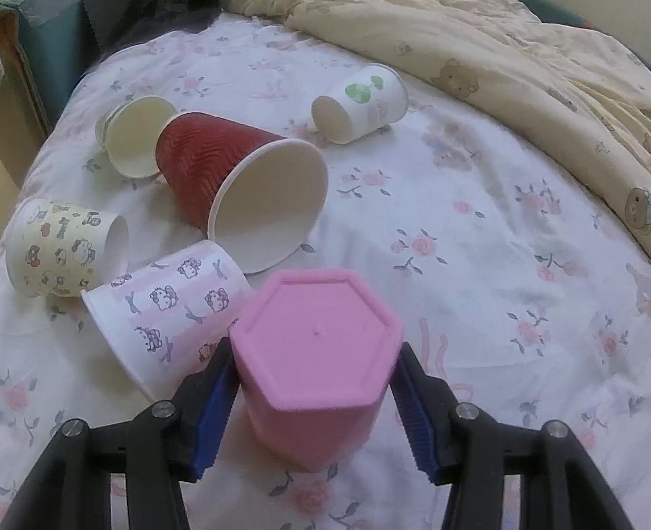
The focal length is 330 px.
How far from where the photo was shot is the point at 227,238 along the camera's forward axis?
0.571 ft

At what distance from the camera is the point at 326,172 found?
0.20 metres

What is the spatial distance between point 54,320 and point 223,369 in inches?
6.62

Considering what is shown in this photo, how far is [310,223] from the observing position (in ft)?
0.72

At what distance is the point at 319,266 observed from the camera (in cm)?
21.5

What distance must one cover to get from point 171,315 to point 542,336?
23.8 cm

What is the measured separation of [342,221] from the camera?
23.9 centimetres

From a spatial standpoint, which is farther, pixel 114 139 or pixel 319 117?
pixel 319 117

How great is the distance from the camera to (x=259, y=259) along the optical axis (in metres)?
0.21

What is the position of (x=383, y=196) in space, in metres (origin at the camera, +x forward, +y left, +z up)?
(0.261, -0.048, 0.056)

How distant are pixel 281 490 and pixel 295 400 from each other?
9.7 centimetres

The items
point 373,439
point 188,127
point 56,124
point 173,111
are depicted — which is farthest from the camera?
point 56,124

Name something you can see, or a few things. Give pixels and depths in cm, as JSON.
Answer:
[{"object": "bed", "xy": [470, 254], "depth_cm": 23.4}]

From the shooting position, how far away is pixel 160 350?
0.383ft

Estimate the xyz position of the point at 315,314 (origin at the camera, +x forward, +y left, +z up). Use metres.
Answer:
(0.098, 0.003, -0.015)

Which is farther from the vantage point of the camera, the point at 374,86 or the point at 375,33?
the point at 375,33

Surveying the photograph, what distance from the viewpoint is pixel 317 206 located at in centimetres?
21.3

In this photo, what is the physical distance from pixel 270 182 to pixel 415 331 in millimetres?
123
